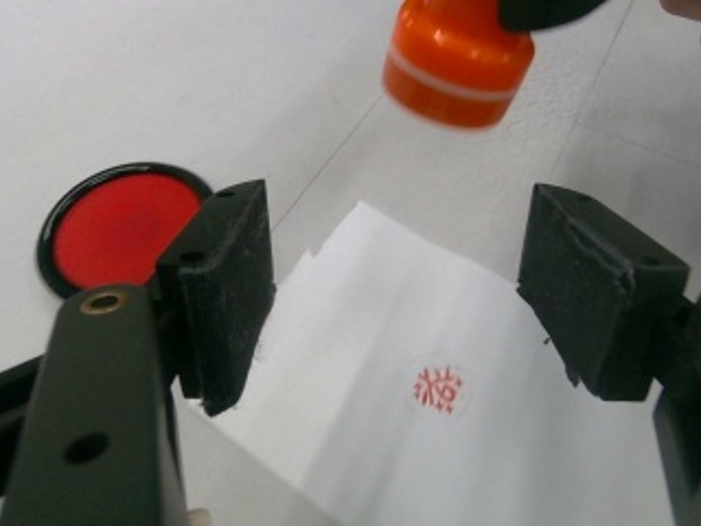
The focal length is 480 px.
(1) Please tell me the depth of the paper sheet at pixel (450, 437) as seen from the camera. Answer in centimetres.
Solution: Approximately 15.4 centimetres.
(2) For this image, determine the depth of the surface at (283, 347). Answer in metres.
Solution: It's about 0.172 metres away.
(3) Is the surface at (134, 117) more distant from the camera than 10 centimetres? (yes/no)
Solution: Yes.
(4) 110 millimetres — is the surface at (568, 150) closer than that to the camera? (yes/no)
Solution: No.
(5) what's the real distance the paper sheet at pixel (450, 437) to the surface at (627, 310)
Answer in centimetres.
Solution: They're about 9.3 centimetres apart.
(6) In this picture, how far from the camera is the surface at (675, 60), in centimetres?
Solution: About 25.8 centimetres from the camera.
